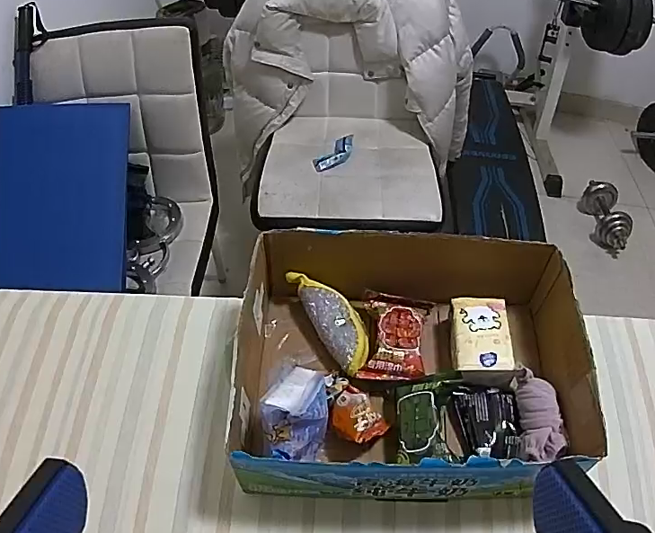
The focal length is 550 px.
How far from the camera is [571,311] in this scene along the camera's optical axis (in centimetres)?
51.4

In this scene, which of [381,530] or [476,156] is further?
[476,156]

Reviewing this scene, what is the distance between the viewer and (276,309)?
0.623 m

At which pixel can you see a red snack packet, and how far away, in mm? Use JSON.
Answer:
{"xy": [398, 335], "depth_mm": 567}

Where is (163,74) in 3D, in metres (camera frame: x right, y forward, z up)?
(-0.313, 0.999, 0.377)

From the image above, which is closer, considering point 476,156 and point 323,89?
point 323,89

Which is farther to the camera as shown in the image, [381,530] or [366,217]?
[366,217]

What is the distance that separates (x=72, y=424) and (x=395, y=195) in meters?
0.852

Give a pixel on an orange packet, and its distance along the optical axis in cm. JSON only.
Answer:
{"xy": [358, 416], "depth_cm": 48.8}

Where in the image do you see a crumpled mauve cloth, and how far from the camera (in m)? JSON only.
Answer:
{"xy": [542, 421], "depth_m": 0.484}

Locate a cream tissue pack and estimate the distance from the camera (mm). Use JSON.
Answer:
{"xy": [479, 335], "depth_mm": 548}

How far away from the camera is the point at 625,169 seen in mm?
1968

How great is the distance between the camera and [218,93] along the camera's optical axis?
193.7 centimetres

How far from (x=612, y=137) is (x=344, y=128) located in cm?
141.5

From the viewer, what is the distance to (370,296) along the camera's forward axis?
608 millimetres

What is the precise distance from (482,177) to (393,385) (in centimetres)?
120.9

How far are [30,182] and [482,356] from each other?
2.831 feet

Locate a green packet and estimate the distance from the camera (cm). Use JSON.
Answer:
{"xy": [420, 425], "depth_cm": 48.8}

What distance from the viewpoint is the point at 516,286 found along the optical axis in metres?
0.607

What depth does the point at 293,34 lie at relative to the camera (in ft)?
3.993

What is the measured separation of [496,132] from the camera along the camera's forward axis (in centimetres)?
173.2

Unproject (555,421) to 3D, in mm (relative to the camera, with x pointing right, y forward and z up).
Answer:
(219, 482, -144)

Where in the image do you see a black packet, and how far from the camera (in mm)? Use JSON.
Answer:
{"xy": [488, 421], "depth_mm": 509}
